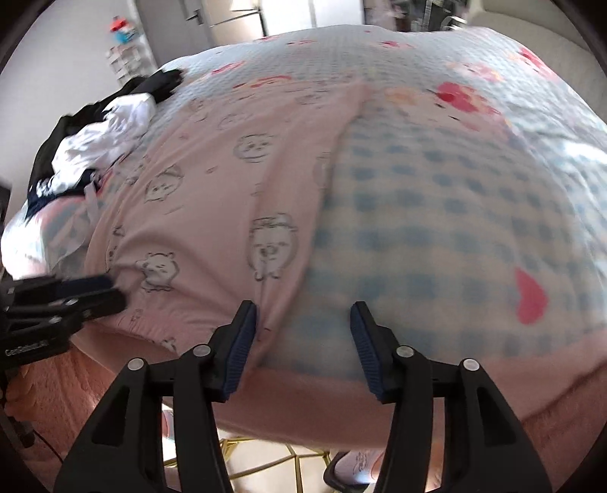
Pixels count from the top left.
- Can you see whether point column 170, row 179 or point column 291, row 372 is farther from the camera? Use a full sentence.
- Depth comparison of point column 170, row 179 and point column 291, row 372: the farther is point column 170, row 179.
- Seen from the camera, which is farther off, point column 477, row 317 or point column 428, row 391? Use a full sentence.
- Between point column 477, row 317 and point column 428, row 391, the one lying at greater depth is point column 477, row 317.
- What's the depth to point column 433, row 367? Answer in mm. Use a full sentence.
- Point column 433, row 367 lies at roughly 68 mm from the camera.
